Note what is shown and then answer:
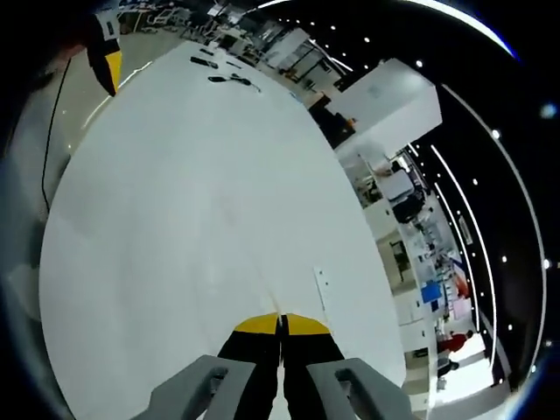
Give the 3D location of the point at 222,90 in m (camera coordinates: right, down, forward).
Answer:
(-0.239, -0.548, 0.582)

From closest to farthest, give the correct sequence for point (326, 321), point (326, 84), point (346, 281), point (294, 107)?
point (326, 321) < point (346, 281) < point (294, 107) < point (326, 84)

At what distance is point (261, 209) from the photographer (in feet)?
1.391

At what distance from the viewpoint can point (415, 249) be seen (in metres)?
1.774

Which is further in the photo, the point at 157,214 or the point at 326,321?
the point at 326,321

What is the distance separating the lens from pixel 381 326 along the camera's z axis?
1.875 feet

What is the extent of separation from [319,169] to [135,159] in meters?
0.727

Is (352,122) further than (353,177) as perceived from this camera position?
No

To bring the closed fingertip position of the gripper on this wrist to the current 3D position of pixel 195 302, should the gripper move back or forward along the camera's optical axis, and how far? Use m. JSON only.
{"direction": "forward", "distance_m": 0.108}

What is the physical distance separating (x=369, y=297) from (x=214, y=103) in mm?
892

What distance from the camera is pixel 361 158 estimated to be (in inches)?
91.43

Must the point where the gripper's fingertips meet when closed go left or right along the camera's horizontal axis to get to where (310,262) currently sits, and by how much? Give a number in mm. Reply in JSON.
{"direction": "right", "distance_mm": 62}

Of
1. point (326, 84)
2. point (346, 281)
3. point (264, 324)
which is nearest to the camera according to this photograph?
point (264, 324)

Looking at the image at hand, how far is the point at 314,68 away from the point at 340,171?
239.72 inches

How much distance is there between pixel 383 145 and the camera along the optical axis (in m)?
2.429

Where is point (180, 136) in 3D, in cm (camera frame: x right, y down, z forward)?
(-23.5, -20.6, 34.9)

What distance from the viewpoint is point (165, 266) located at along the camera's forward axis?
22.9 cm

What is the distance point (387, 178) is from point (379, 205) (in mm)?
404

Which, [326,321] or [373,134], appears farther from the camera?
[373,134]

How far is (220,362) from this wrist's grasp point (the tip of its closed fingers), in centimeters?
8.3

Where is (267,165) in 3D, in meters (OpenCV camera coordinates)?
(-0.041, -0.173, 0.526)

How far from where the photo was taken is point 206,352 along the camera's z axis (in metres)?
0.204

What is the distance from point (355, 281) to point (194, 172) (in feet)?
1.900

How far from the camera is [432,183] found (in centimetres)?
427.7

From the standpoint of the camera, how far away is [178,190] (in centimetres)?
29.8

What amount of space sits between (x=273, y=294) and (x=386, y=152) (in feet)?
10.353

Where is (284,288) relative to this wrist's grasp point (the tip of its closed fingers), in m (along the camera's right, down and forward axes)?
(-0.004, 0.076, 0.235)
